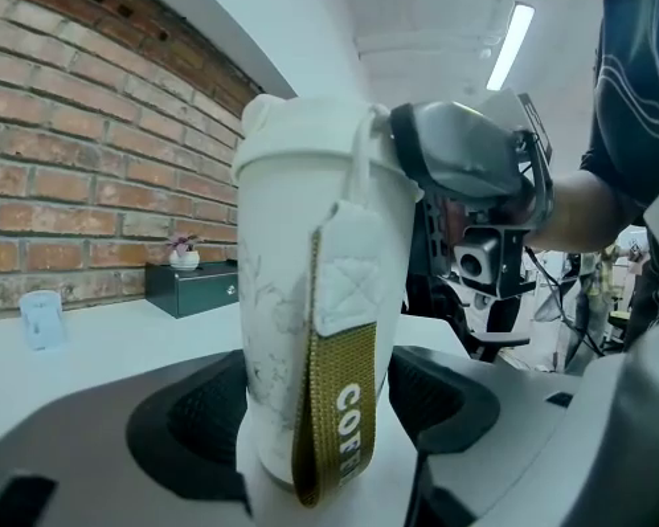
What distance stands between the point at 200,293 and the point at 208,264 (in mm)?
162

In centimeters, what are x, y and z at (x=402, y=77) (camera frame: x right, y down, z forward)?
(93.2, -223.3, 180.1)

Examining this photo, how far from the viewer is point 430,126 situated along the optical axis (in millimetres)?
42

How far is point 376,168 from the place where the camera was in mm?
48

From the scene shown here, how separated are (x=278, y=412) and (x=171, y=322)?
0.305m

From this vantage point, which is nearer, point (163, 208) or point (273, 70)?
point (163, 208)

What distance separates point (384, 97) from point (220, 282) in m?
3.123

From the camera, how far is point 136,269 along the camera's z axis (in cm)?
30.2

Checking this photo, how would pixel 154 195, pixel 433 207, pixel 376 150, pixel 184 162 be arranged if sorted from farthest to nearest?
pixel 184 162, pixel 154 195, pixel 433 207, pixel 376 150

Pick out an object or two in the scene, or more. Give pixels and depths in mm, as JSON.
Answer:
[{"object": "upright coffee bottle", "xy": [286, 301], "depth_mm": 54}]

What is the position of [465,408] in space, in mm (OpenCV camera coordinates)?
(38, 40, 43)

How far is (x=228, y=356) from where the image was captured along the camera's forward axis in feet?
0.231

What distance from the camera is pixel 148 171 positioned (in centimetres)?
29.5

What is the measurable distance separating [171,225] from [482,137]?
51.7 cm

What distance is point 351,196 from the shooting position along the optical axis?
47mm

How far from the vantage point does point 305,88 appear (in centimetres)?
58.3

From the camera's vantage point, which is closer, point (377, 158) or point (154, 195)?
point (377, 158)

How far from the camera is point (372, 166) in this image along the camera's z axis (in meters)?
0.047
